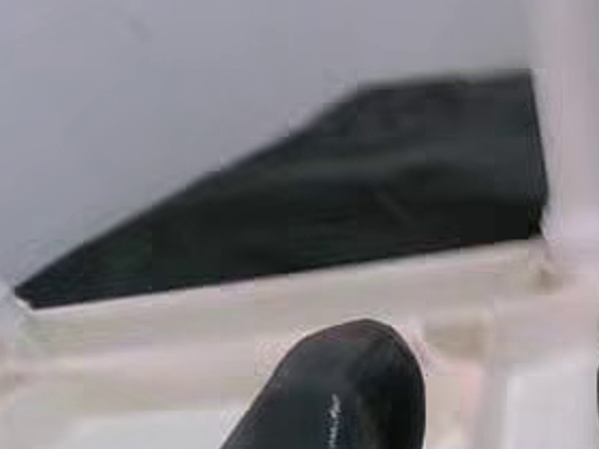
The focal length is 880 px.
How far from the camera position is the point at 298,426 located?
0.071 metres

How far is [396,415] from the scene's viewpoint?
0.266 ft

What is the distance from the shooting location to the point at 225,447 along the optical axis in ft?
0.240

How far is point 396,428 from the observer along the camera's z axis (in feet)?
0.263
